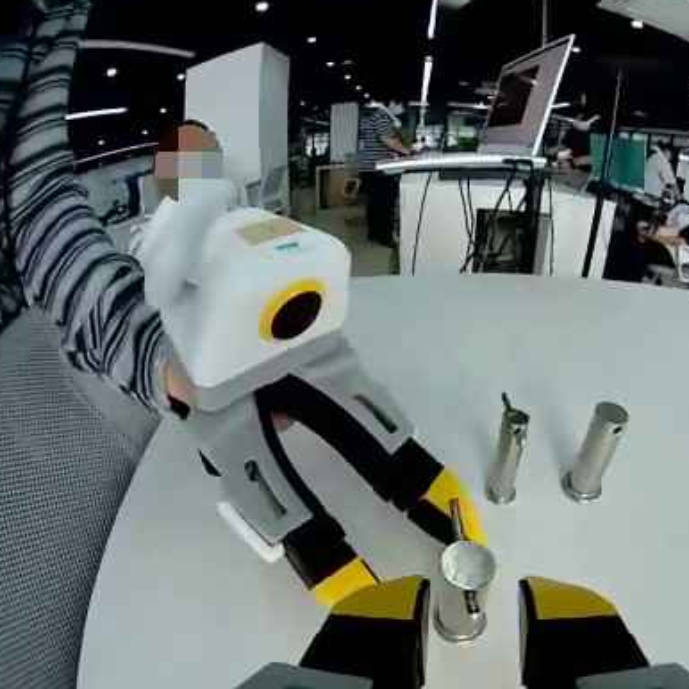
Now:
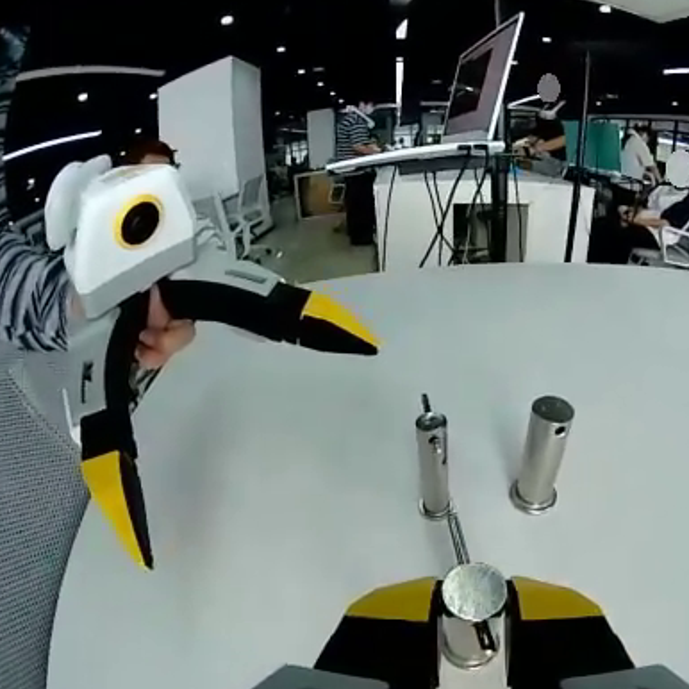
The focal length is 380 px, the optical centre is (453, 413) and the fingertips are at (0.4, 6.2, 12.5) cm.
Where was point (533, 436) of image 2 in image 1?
[593, 433]
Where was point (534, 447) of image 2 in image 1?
[592, 443]
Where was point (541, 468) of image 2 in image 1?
[595, 462]
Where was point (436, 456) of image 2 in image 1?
[517, 446]
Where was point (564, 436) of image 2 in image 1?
[619, 435]
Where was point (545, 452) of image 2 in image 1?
[601, 448]
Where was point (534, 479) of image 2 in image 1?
[588, 471]
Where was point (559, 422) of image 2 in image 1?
[617, 423]
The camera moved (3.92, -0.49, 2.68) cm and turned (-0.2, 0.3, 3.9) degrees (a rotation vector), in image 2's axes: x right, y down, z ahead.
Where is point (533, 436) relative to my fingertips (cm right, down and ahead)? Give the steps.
In image 1: (593, 433)
Lens distortion: too large to triangulate
Depth by eye: about 17.3 cm
Right of the camera: about 3.8 cm
Down from the camera: about 1.0 cm
From the fingertips = (right, down, depth) - fingertips = (3.8, 1.0, 17.3) - (0.4, 6.2, 12.5) = (3.4, -5.2, 4.8) cm
Between the fingers? no
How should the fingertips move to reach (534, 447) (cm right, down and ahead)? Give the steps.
In image 1: (592, 443)
Lens distortion: too large to triangulate
Depth by eye: about 17.5 cm
Right of the camera = (x - centre x) * depth / focal length = (534 - 453) * 17.5 / 380 = 3.7 cm
Down from the camera = (y - centre y) * depth / focal length = (447 - 413) * 17.5 / 380 = 1.6 cm
From the fingertips = (right, down, depth) - fingertips = (3.7, 1.6, 17.5) - (0.4, 6.2, 12.5) = (3.3, -4.6, 5.0) cm
Between the fingers? no
